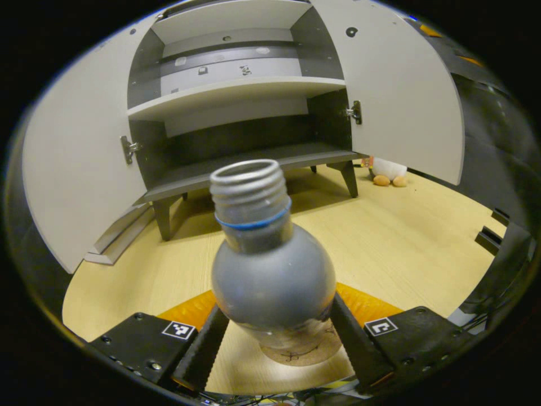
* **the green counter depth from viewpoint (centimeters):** Not found
* **lens-to-point (319, 188) distance (centimeters):** 45
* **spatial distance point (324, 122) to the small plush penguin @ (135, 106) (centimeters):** Not visible
* **bottle position in the image:** (271, 277)
